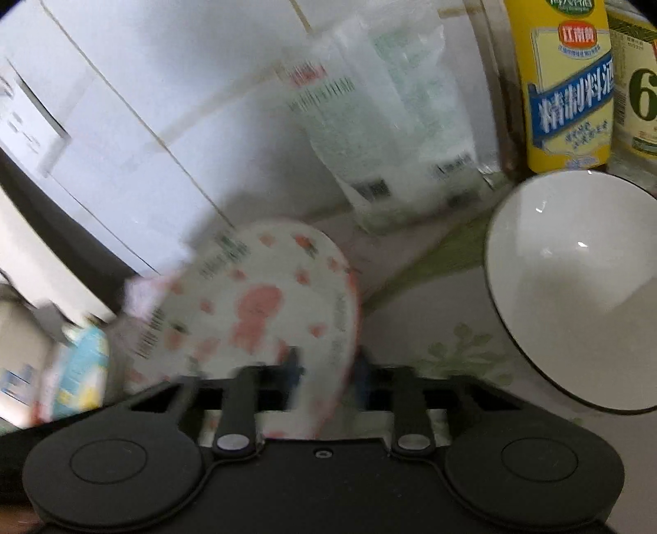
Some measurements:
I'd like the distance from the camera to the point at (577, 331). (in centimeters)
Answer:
11.9 centimeters.
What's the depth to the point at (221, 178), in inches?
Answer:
9.7 inches.
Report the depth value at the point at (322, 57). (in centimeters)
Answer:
13.9 centimeters.
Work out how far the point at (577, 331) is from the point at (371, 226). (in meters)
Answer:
0.154 meters.
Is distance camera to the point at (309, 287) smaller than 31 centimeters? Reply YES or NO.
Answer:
YES.
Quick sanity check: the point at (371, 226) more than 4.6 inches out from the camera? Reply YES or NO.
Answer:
YES.
